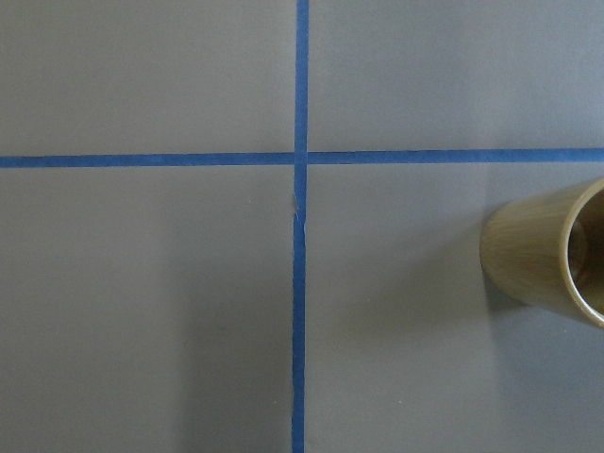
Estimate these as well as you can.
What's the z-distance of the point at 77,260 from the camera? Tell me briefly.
Looking through the camera, the point at 77,260 is about 14.5 inches away.
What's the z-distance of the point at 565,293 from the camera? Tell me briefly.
Looking through the camera, the point at 565,293 is about 8.8 inches away.
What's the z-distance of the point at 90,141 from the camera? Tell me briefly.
Looking through the camera, the point at 90,141 is about 14.5 inches away.
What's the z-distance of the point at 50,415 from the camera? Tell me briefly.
Looking through the camera, the point at 50,415 is about 14.5 inches away.
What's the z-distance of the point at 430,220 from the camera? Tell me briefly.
Looking through the camera, the point at 430,220 is about 13.5 inches away.
